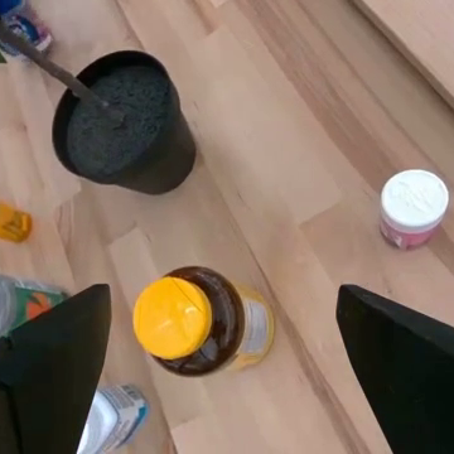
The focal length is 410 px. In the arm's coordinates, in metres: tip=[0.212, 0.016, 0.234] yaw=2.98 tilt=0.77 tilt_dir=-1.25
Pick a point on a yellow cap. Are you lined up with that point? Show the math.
Yellow cap: at (196, 320)
Spot straight below the gripper: (333, 339)
Error right in the image ≈ -0.061 m
Error up in the image ≈ 0.005 m
Image right, in the arm's axes = (cos(yaw), sin(yaw)) = (cos(2.98), sin(2.98)) = (-0.987, 0.161)
Image up, in the arm's axes = (-sin(yaw), cos(yaw)) = (-0.161, -0.987)
Move = error right · image right + error up · image up = -0.061 · (-0.987, 0.161) + 0.005 · (-0.161, -0.987) = (0.059, -0.015) m
Goal = tip + move = (0.212, 0.016) + (0.059, -0.015) = (0.271, 0.001) m
Distance to move = √(0.059² + (-0.015)²) = 0.061 m
Lined up (within 0.02 m)? 0.061 ≥ 0.02, so no
